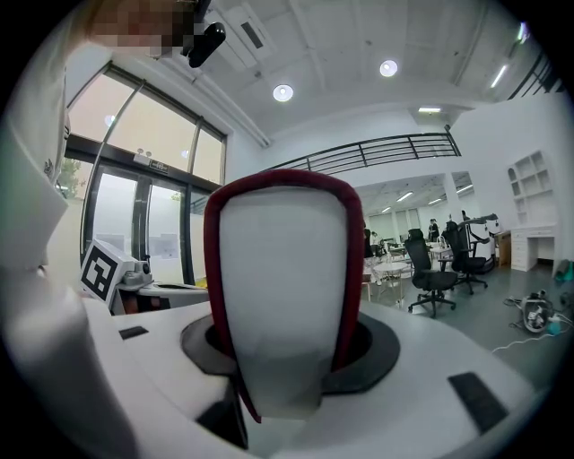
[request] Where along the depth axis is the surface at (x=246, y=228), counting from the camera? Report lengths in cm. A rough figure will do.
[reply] Roughly 7 centimetres from the viewpoint.
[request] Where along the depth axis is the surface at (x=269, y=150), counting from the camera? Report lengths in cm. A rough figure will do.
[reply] Roughly 451 centimetres from the viewpoint.
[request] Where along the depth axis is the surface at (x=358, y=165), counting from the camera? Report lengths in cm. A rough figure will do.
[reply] Roughly 334 centimetres from the viewpoint.
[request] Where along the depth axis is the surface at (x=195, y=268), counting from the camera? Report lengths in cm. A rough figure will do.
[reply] Roughly 233 centimetres from the viewpoint.
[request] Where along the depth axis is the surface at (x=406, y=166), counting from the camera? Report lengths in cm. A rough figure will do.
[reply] Roughly 266 centimetres from the viewpoint.
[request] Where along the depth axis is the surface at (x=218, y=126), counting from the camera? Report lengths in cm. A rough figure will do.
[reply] Roughly 316 centimetres from the viewpoint.
